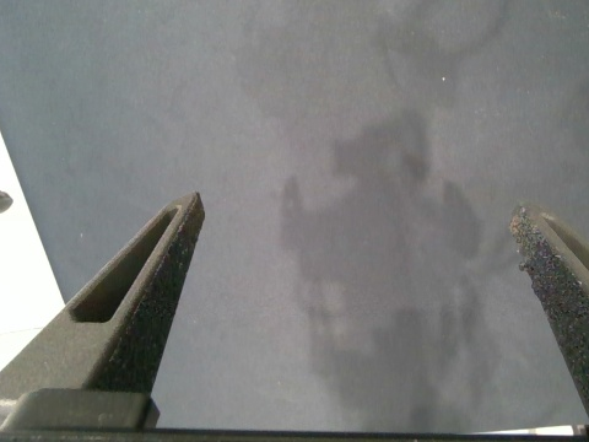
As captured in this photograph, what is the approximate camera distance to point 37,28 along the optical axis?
0.936 ft

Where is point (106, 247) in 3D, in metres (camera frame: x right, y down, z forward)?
(-0.144, 0.020, 0.316)

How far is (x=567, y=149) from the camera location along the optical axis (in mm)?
234

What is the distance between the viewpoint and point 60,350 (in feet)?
0.239

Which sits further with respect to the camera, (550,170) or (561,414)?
(561,414)

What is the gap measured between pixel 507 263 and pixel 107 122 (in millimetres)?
294

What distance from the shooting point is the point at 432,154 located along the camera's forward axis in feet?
0.824

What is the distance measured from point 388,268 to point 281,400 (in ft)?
0.463

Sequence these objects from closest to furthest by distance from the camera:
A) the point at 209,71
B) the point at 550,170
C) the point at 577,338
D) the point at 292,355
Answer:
the point at 577,338 < the point at 550,170 < the point at 209,71 < the point at 292,355

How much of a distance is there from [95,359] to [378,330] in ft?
0.800

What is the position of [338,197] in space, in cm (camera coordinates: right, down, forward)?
(3.0, -1.6, 27.1)

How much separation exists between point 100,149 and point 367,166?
0.193m

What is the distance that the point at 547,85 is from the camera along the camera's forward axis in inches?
8.98

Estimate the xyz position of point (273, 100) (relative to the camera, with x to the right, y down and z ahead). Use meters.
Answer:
(-0.014, -0.080, 0.265)

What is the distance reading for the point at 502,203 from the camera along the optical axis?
249mm

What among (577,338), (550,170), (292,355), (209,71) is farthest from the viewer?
(292,355)

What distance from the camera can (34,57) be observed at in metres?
0.291

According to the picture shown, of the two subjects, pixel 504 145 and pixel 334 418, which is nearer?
pixel 504 145

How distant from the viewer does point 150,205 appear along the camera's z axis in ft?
0.986

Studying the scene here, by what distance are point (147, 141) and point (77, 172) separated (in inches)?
2.44

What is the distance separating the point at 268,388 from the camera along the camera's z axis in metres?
0.319

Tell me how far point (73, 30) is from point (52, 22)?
0.016 m
